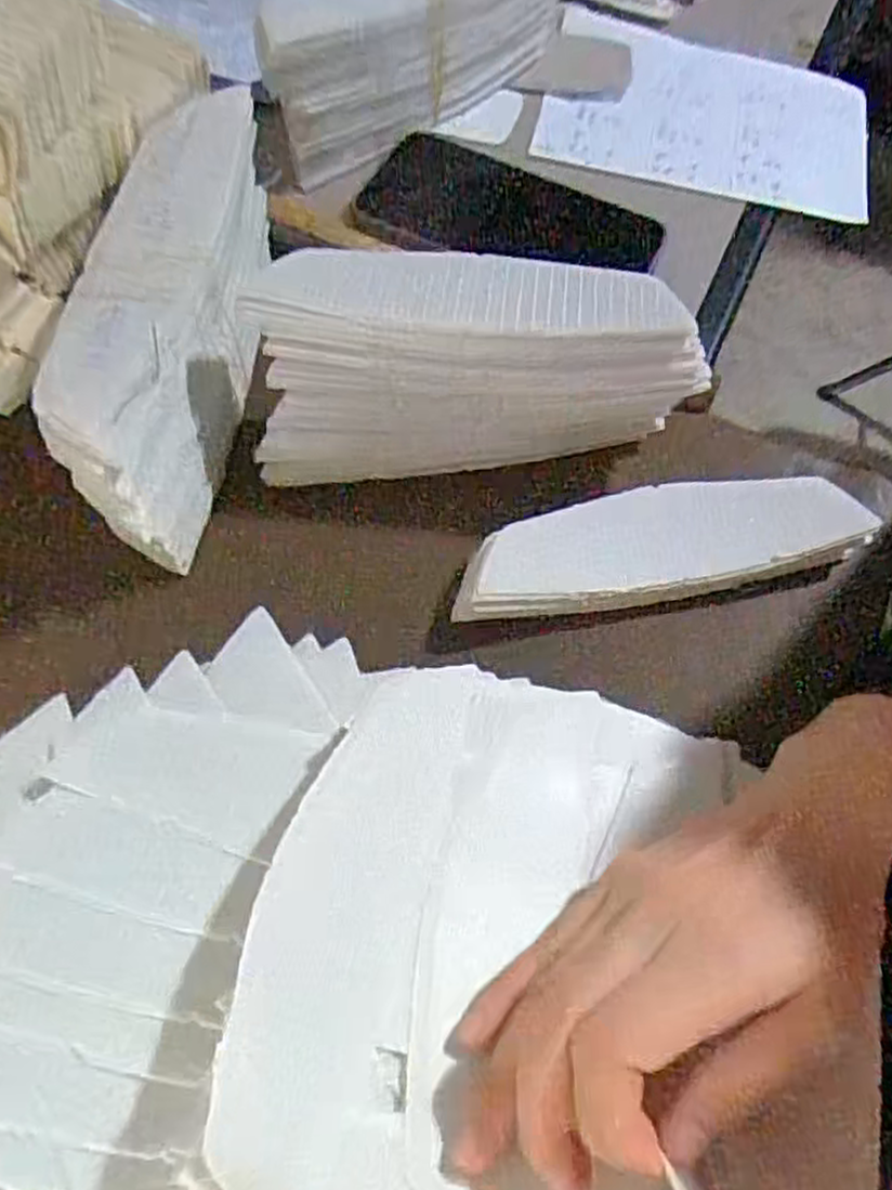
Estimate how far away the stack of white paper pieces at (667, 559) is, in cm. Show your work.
Edge pixels: (454, 599), (882, 523)
Physical size ~ 19.8 cm
Apparent size = sqrt((882 - 454)**2 + (599 - 523)**2) = 435 px
Focal length ~ 820 px
Depth = focal length * physical size / apparent size = 820 * 19.8 / 435 = 37.3 cm
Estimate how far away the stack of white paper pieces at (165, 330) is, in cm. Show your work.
Edge pixels: (242, 87), (100, 518)
Physical size ~ 20.6 cm
Apparent size = sqrt((242 - 100)**2 + (518 - 87)**2) = 454 px
Depth = focal length * physical size / apparent size = 820 * 20.6 / 454 = 37.2 cm
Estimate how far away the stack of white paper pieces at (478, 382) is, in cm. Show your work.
Edge pixels: (266, 371), (701, 347)
Physical size ~ 19.6 cm
Apparent size = sqrt((701 - 266)**2 + (371 - 347)**2) = 436 px
Depth = focal length * physical size / apparent size = 820 * 19.6 / 436 = 36.9 cm
